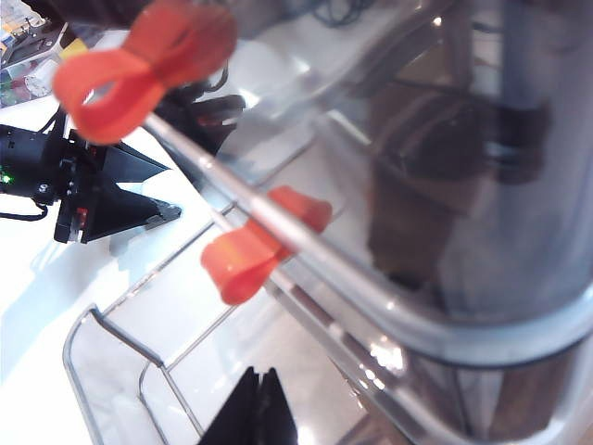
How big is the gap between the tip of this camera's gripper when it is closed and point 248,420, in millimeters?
13

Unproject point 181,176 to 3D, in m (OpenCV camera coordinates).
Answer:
(-0.130, -0.048, 0.453)

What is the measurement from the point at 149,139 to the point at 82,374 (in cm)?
42.9

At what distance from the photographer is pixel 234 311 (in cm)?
31.3

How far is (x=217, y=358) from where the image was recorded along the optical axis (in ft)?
0.962

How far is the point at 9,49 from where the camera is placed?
0.896 metres

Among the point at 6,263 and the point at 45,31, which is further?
the point at 45,31

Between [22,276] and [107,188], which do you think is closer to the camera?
[107,188]

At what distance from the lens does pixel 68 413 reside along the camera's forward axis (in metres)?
0.306

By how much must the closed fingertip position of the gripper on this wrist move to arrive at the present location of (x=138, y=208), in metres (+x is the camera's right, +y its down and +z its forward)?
(-0.140, -0.049, 0.289)

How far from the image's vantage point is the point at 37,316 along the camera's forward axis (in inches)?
15.23

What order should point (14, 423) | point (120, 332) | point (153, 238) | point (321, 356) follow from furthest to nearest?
point (153, 238) → point (14, 423) → point (321, 356) → point (120, 332)

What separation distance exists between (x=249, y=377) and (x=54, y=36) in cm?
98.8

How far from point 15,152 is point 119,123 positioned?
338 millimetres

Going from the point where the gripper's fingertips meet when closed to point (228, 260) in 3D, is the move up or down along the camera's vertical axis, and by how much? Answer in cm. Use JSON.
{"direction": "up", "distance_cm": 2.8}

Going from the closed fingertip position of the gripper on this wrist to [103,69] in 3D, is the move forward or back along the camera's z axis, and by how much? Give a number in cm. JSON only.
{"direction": "back", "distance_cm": 3.2}

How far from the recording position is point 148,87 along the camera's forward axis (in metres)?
0.065

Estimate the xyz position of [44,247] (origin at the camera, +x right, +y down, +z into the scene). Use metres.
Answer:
(-0.276, 0.029, 0.456)

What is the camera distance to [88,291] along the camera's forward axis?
0.384 m

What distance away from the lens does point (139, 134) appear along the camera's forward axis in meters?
0.546

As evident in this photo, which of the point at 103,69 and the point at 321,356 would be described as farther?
the point at 321,356

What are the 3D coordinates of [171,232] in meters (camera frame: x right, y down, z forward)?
(-0.123, 0.011, 0.398)

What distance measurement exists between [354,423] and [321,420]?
2.0cm

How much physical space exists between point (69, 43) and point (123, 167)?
1.987ft

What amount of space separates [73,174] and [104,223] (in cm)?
4.9

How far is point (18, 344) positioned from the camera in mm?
371

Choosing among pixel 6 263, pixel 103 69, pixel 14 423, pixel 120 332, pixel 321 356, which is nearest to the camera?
pixel 103 69
